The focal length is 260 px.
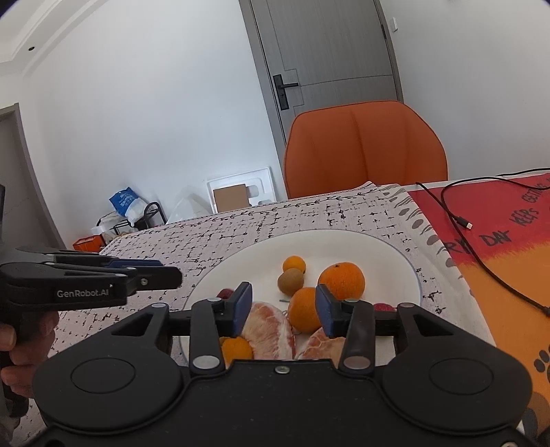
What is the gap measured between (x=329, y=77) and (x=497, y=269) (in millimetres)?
1531

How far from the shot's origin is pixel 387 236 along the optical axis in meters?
0.310

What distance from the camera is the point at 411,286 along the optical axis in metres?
0.178

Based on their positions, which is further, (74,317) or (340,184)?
(340,184)

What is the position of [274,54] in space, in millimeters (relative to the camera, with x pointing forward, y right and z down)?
(1339, -52, -1080)

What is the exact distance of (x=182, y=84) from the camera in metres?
1.460

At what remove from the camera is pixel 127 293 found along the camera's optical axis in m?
0.135

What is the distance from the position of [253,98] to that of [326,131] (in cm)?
102.2

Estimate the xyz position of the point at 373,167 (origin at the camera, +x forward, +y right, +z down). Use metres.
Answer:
(0.709, 0.268, -0.177)

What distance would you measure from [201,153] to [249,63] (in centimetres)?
70.3

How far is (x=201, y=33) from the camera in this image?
4.210 feet

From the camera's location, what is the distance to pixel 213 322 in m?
0.078

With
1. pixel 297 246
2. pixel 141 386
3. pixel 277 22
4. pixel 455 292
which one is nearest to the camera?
pixel 141 386

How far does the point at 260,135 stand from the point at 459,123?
3.892 ft

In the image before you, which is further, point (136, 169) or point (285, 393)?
point (136, 169)

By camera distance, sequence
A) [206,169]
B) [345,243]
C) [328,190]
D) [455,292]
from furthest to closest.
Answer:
[206,169], [328,190], [345,243], [455,292]

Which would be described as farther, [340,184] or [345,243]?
[340,184]

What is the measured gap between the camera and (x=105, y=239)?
1.874 meters

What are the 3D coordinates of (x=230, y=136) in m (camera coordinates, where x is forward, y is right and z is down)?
(1.616, -0.344, -0.604)

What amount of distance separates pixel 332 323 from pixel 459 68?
112.3cm

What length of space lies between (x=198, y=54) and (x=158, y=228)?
1434mm

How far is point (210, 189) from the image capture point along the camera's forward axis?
176.9cm

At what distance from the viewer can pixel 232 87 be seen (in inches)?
57.56
